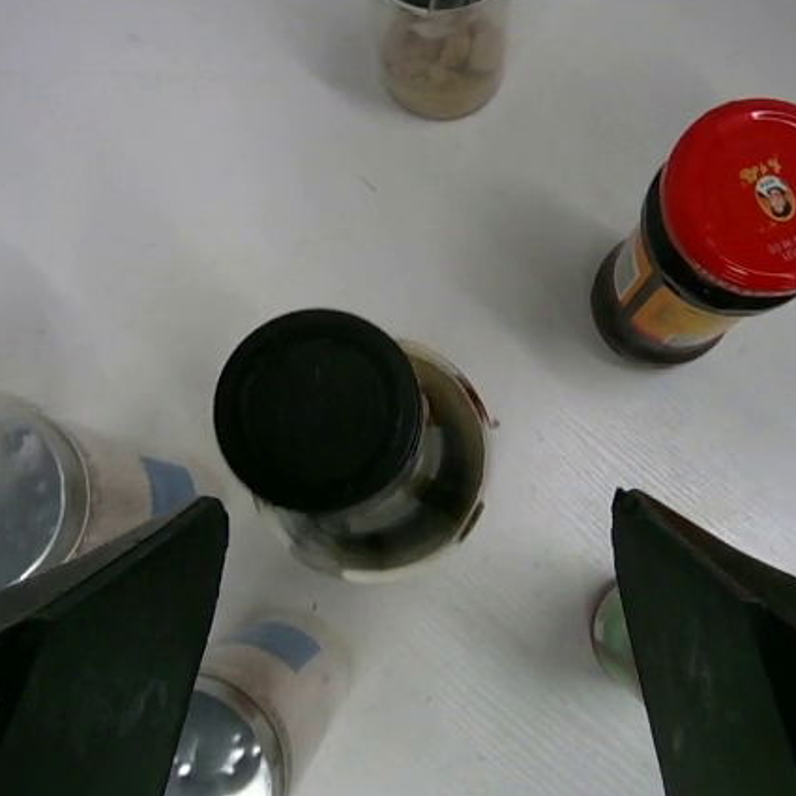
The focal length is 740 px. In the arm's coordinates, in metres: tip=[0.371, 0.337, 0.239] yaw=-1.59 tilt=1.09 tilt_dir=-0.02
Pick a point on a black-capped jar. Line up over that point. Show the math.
Black-capped jar: pixel (354, 435)
Where the gripper would land: (417, 509)
Offset right in the picture: about -0.007 m
Offset up in the picture: about 0.007 m
Picture right, in the arm's axes = (cos(yaw), sin(yaw)) = (cos(-1.59), sin(-1.59)) = (-0.019, -1.000)
Picture up, in the arm's axes = (-sin(yaw), cos(yaw)) = (1.000, -0.019)
Move = offset right * picture right + offset up * picture up = -0.007 * (-0.019, -1.000) + 0.007 * (1.000, -0.019) = (0.007, 0.007) m
New position = tip + move = (0.371, 0.337) + (0.007, 0.007) = (0.378, 0.344) m
Length of the move = sqrt(0.007^2 + 0.007^2) = 0.010 m
Already lined up (within 0.02 m)? 0.010 < 0.02, so yes
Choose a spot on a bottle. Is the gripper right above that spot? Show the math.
Bottle: pixel (437, 6)
Where the gripper would land: (417, 509)
Offset right in the picture: about 0.005 m
Offset up in the picture: about 0.208 m
Picture right, in the arm's axes = (cos(yaw), sin(yaw)) = (cos(-1.59), sin(-1.59)) = (-0.019, -1.000)
Picture up, in the arm's axes = (-sin(yaw), cos(yaw)) = (1.000, -0.019)
Move = offset right * picture right + offset up * picture up = 0.005 * (-0.019, -1.000) + 0.208 * (1.000, -0.019) = (0.208, -0.009) m
New position = tip + move = (0.371, 0.337) + (0.208, -0.009) = (0.579, 0.328) m
Length of the move = sqrt(0.208^2 + (-0.009)^2) = 0.208 m
Lined up (within 0.02 m)? 0.208 >= 0.02, so no
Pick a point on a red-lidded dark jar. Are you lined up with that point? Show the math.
Red-lidded dark jar: pixel (753, 212)
Where the gripper would land: (417, 509)
Offset right in the picture: about 0.105 m
Offset up in the picture: about 0.098 m
Picture right, in the arm's axes = (cos(yaw), sin(yaw)) = (cos(-1.59), sin(-1.59)) = (-0.019, -1.000)
Picture up, in the arm's axes = (-sin(yaw), cos(yaw)) = (1.000, -0.019)
Move = offset right * picture right + offset up * picture up = 0.105 * (-0.019, -1.000) + 0.098 * (1.000, -0.019) = (0.096, -0.107) m
New position = tip + move = (0.371, 0.337) + (0.096, -0.107) = (0.467, 0.230) m
Length of the move = sqrt(0.096^2 + (-0.107)^2) = 0.144 m
Lined up (within 0.02 m)? 0.144 >= 0.02, so no
